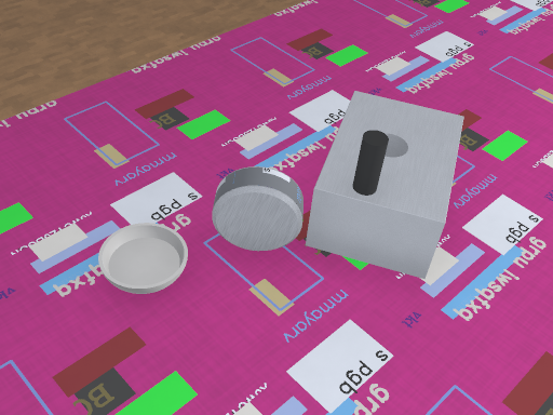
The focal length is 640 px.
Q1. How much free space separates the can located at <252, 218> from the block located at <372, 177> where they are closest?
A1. Approximately 0.7 centimeters

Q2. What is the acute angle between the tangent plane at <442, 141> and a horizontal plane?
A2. Approximately 0 degrees

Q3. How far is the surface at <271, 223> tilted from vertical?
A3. Approximately 0 degrees

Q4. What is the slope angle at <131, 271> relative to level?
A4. Approximately 0 degrees

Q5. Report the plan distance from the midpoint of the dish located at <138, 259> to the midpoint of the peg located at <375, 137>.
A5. Approximately 20.4 centimeters

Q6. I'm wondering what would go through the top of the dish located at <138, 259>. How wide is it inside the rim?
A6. Approximately 7.5 centimeters

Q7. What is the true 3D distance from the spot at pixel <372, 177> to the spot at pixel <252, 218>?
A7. Approximately 11.6 centimeters

